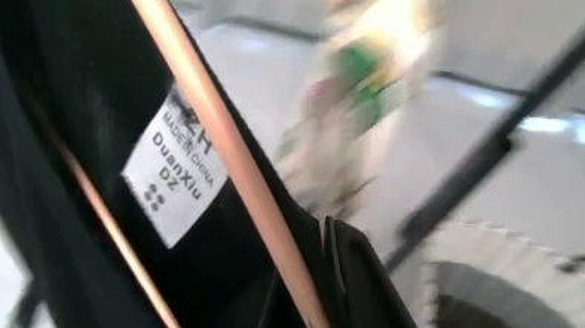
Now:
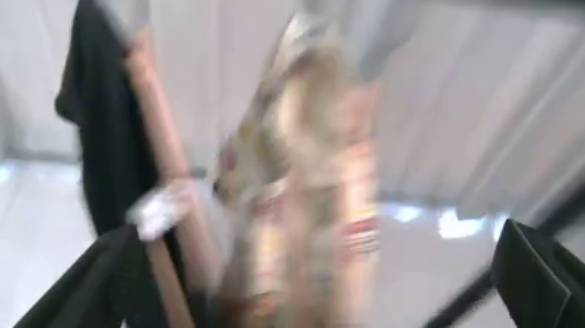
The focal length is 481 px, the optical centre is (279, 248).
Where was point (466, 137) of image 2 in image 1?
[570, 13]
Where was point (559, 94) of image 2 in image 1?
out of view
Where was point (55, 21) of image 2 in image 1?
out of view
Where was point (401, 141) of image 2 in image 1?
[495, 12]
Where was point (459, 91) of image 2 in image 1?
out of view
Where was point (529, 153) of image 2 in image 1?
out of view
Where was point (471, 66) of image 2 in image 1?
out of view
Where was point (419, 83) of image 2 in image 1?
out of view
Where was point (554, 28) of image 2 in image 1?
out of view
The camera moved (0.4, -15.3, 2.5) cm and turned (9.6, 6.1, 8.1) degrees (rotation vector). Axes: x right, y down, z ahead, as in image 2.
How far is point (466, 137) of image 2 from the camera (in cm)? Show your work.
Match in image 1: (570, 13)
Lens distortion: too large to triangulate
Estimated depth ≈ 125.9 cm
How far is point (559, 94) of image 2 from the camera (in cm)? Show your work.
Match in image 1: out of view, so can't triangulate
Estimated depth ≈ 110.4 cm
